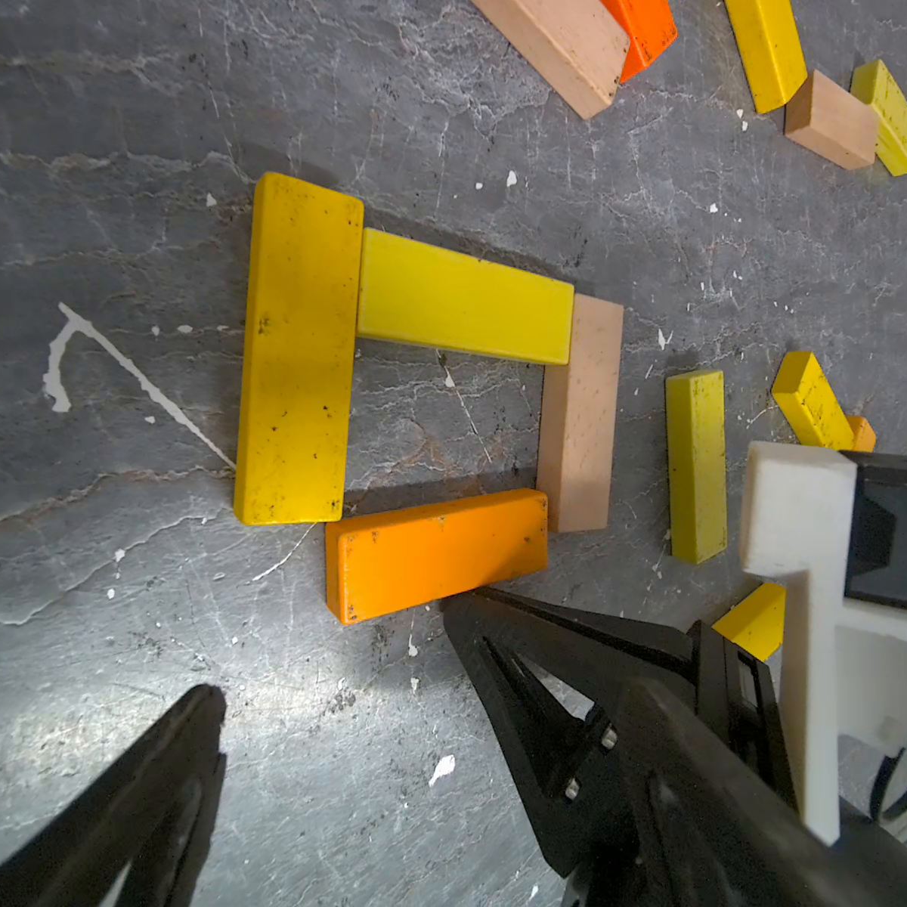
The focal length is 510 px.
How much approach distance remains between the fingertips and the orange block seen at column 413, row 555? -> 6.9cm
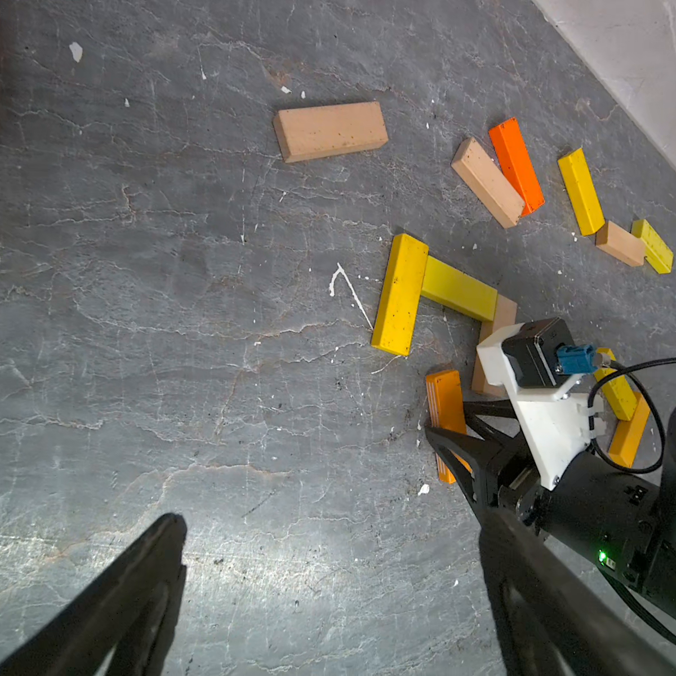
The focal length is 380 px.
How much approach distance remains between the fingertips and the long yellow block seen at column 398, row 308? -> 21.1cm
